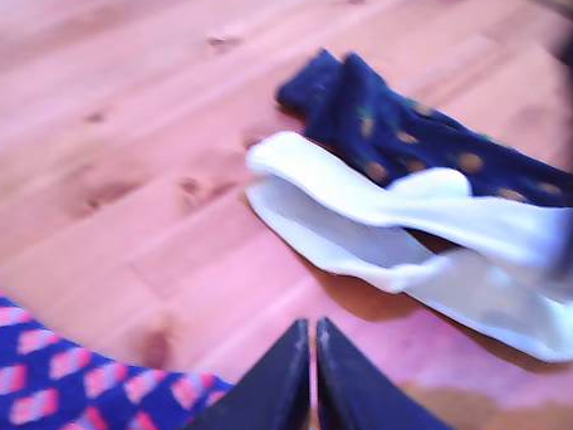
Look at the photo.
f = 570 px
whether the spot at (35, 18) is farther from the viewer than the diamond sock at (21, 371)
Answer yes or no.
yes
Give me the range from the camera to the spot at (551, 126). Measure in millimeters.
It's about 486 mm away.
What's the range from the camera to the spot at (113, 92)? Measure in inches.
The spot at (113, 92) sits about 19.4 in away.
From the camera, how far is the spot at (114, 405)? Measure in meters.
Somewhere near 0.296 m.
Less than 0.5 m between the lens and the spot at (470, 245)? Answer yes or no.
yes
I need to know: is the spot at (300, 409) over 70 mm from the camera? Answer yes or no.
yes
